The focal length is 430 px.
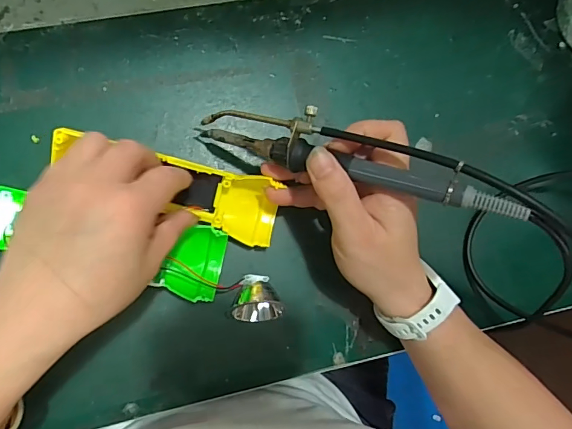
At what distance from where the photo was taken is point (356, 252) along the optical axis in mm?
263

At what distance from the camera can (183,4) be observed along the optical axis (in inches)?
13.14

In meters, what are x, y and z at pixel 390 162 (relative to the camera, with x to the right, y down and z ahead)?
(0.063, -0.032, 0.266)

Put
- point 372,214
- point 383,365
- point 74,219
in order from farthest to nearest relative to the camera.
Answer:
point 383,365, point 372,214, point 74,219

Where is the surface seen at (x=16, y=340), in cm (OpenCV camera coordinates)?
(-12.7, 5.9, 19.5)

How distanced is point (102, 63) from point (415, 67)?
0.826 feet

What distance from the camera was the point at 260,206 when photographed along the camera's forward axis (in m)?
0.33

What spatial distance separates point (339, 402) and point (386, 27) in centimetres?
34.8

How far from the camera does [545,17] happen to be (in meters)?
0.39

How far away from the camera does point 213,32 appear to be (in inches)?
13.29

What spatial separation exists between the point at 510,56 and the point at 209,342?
0.35 m

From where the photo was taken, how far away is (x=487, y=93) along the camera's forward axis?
0.37 metres

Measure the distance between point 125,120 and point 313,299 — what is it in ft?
0.66

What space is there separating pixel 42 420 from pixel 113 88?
24.7 centimetres

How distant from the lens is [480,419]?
1.013 ft

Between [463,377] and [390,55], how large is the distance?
25.3 cm

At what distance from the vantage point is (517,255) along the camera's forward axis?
0.38 meters

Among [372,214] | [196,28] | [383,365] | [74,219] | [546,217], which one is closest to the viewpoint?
[74,219]

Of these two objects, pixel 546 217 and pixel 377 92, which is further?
pixel 377 92

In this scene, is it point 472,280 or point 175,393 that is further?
point 472,280

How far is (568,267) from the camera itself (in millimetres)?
253

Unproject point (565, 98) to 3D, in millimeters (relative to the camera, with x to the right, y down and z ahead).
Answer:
(244, -101, 391)

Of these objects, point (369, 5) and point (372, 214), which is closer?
point (372, 214)
